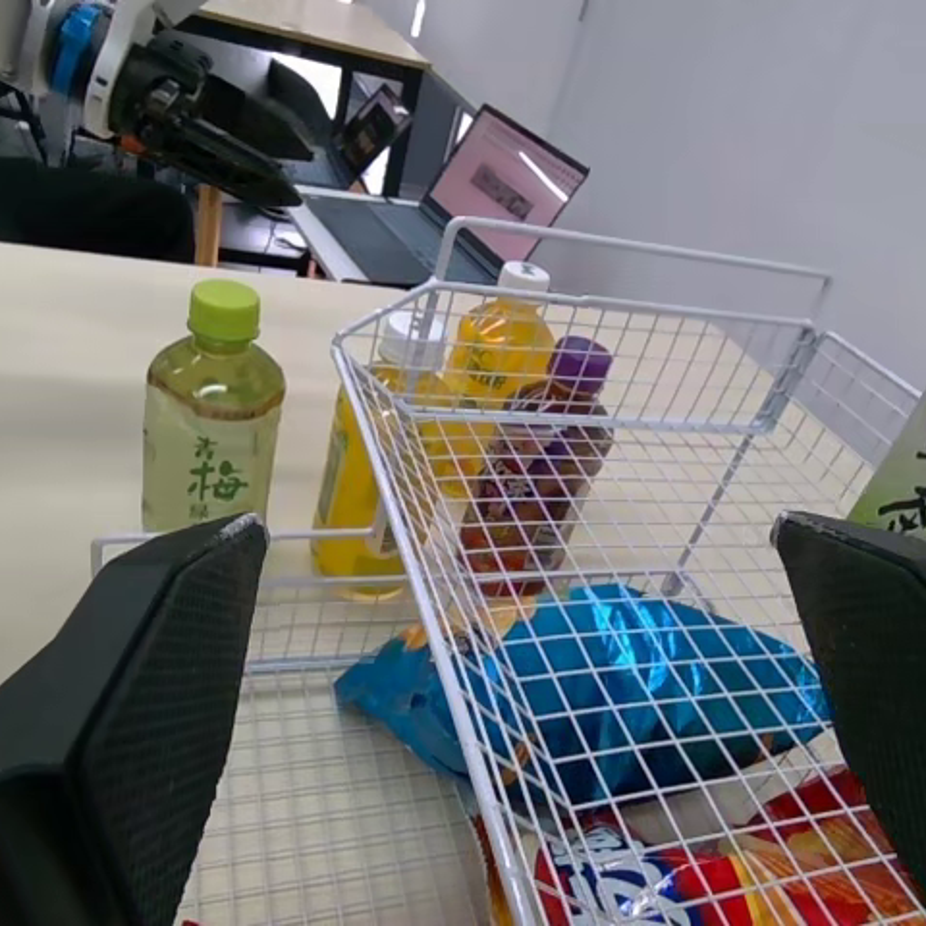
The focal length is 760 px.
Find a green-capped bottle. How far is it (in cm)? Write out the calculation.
Pixel: (215, 384)
Opposite edges: (147, 402), (280, 411)
Size in the image = √((280 - 147)² + (411 - 402)²) = 133 px
Physical size ≈ 5.6 cm
Distance from the camera = focal length × physical size / size in the image = 760 × 5.6 / 133 = 32.0 cm
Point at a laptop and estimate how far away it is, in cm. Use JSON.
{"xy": [500, 174], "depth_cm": 120.7}
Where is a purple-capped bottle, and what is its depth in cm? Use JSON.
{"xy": [531, 487], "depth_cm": 35.2}
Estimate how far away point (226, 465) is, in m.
0.34
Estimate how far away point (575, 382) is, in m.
0.35
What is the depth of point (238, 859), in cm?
27.2
